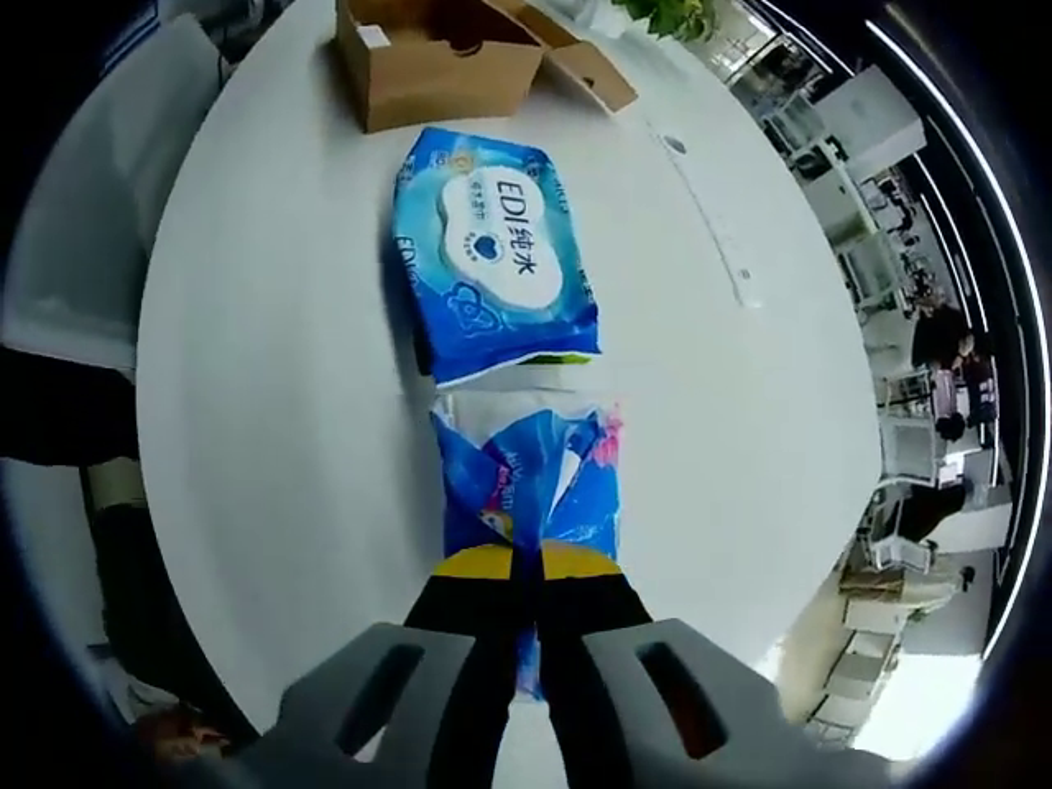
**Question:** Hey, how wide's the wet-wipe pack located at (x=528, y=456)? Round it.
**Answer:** Close to 7 cm.

